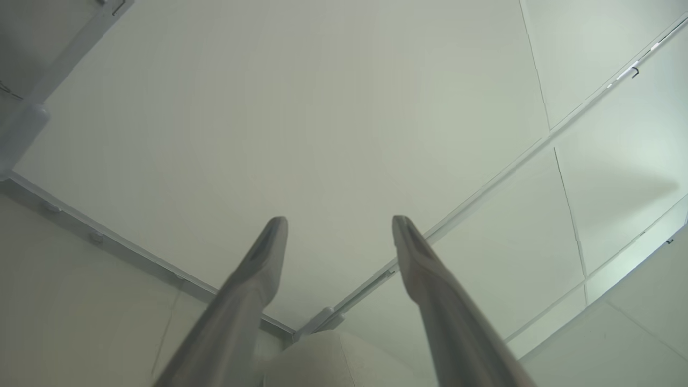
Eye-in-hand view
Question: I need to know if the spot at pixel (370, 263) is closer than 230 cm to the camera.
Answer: yes

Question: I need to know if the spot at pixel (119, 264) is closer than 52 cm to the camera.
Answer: no

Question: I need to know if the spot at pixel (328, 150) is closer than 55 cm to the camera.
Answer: no

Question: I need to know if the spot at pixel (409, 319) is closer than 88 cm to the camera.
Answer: no

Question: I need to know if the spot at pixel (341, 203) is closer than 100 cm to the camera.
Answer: yes

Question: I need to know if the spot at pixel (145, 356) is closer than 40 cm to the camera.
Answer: no

